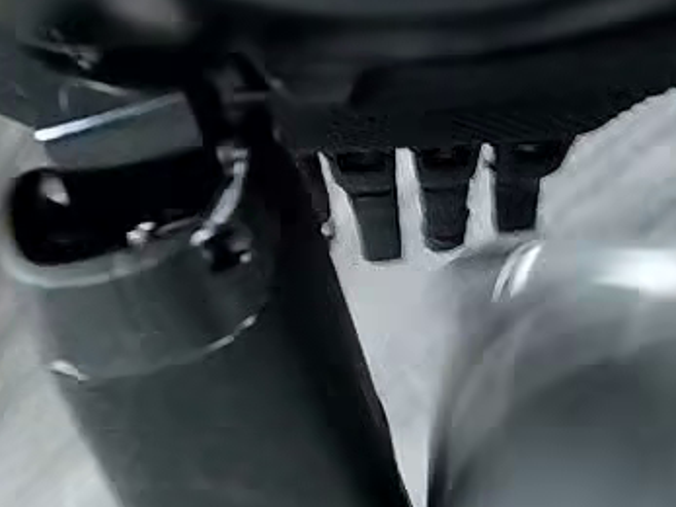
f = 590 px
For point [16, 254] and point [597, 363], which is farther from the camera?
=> point [597, 363]
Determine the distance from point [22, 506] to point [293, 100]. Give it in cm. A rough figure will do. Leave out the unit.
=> 108
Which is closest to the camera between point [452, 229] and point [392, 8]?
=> point [392, 8]
